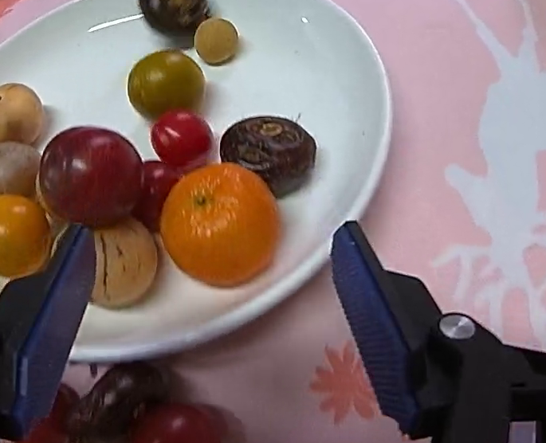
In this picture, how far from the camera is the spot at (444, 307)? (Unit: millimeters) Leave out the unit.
193
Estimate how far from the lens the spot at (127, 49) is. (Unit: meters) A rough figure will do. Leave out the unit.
0.30
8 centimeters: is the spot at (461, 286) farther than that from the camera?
yes
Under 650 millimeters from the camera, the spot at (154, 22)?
yes
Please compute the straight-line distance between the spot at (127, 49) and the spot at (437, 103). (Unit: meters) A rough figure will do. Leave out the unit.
0.20
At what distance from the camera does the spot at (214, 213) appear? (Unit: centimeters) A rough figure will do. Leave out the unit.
17
